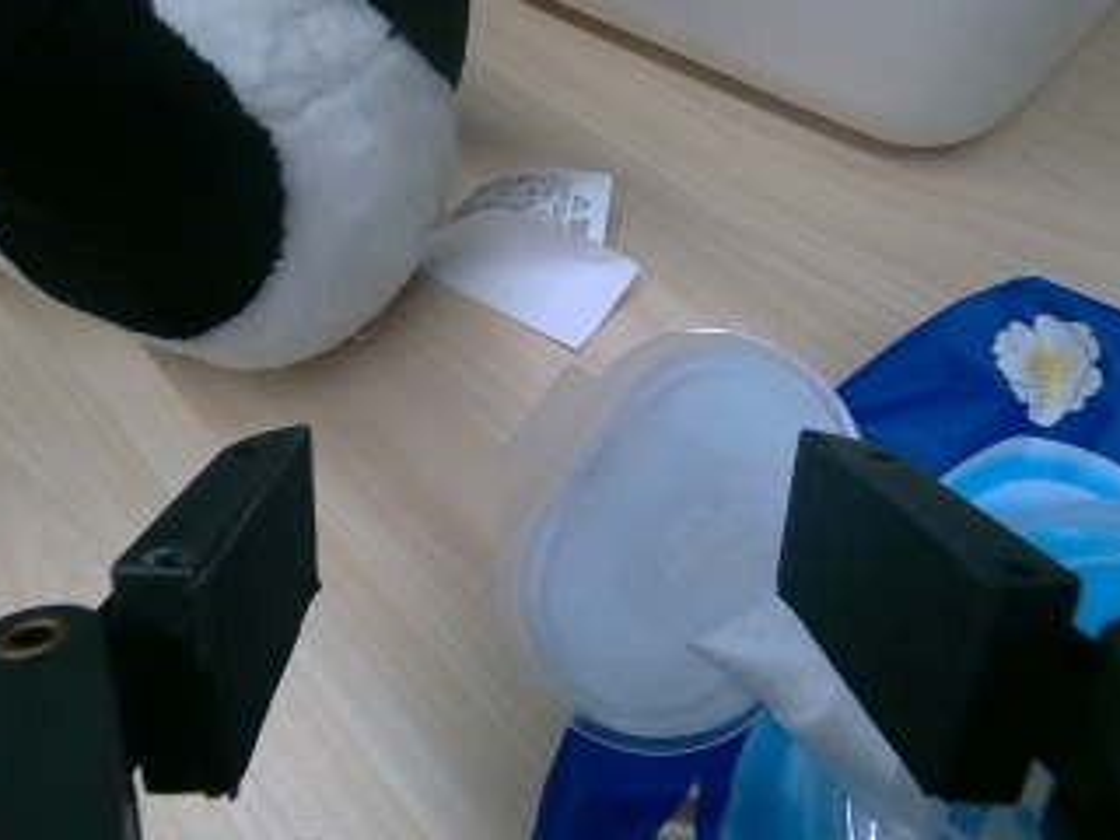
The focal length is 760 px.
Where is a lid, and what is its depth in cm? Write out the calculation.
Location: (652, 446)
Endpoints: (582, 730), (718, 333)
Size in the image = sqrt((718 - 582)**2 + (730 - 333)**2) = 420 px
Physical size ~ 8.6 cm
Distance = focal length * physical size / size in the image = 760 * 8.6 / 420 = 15.6 cm
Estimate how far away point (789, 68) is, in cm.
25.9
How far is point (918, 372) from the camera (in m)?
0.167
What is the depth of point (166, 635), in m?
0.067
